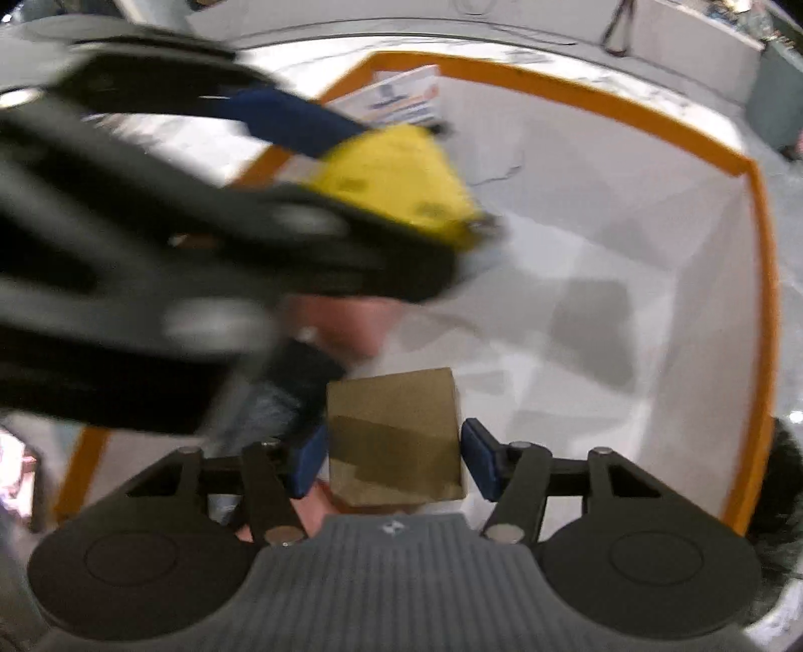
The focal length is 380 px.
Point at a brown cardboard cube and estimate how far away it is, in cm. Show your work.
Location: (394, 444)
Endpoints: (387, 375), (399, 505)
Size in the image = sqrt((399 - 387)^2 + (505 - 375)^2) = 131 px
True size ≈ 4.8 cm
Depth = focal length * true size / size in the image = 380 * 4.8 / 131 = 13.9 cm
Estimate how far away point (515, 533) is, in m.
0.057
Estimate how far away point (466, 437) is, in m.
0.126
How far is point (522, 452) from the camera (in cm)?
9.3
